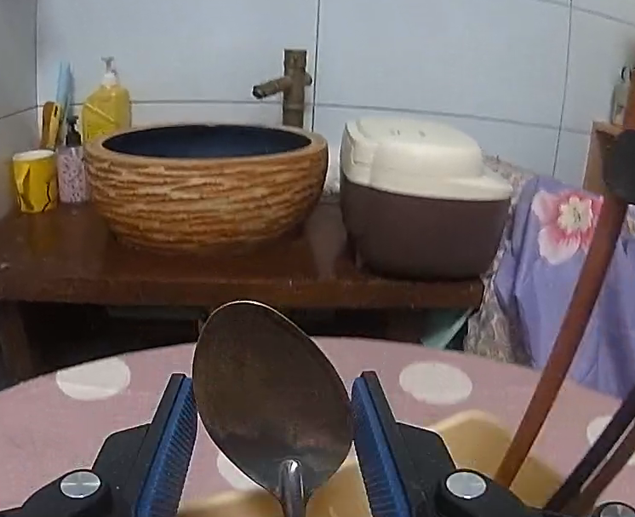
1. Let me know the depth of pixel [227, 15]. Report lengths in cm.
94.0 cm
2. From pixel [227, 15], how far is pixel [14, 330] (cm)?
70.2 cm
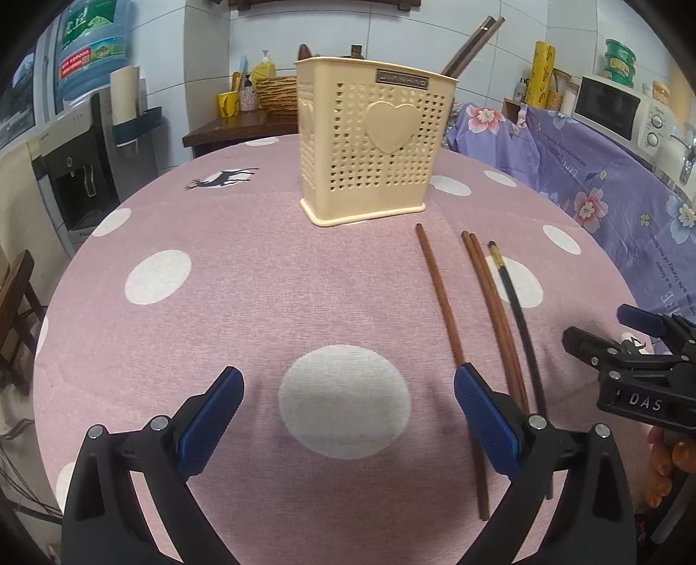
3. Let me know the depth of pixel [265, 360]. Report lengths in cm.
14.5 cm
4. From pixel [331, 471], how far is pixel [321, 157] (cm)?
21.3 cm
